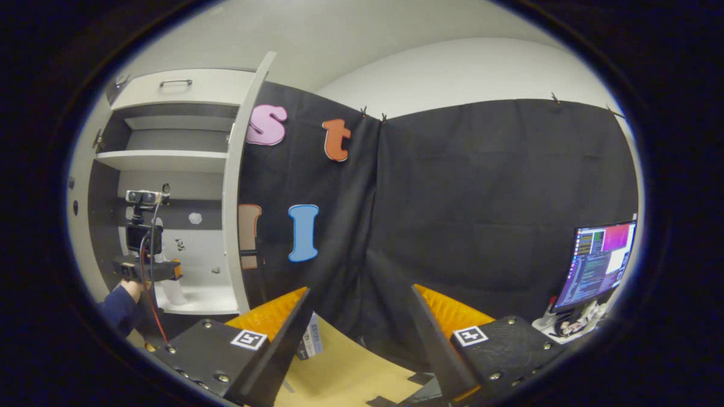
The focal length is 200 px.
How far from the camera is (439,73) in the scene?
1070 mm

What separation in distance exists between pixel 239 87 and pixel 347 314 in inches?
56.31

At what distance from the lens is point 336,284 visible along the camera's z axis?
3.295 ft

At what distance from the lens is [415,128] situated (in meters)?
1.00

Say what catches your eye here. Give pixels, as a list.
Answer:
- table (345, 379)

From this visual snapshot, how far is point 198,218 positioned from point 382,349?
1484 millimetres

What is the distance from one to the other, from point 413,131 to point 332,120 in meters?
0.46

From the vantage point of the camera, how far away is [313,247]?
0.92 meters

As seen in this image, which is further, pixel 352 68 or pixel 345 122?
pixel 352 68

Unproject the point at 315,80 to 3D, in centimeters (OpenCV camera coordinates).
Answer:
(-58.9, -181.3, 198.5)

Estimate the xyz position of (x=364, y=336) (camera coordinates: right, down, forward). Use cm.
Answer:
(2.9, 115.0, 116.0)

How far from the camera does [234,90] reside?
34.7cm

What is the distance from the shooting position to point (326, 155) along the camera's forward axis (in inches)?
37.28

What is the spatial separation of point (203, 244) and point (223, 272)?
138mm

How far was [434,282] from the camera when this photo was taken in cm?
84.0

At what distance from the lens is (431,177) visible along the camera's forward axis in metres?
0.91

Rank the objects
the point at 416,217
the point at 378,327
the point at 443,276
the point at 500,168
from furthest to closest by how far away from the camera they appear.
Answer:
the point at 378,327 > the point at 416,217 > the point at 443,276 > the point at 500,168

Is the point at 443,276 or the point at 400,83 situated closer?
the point at 443,276
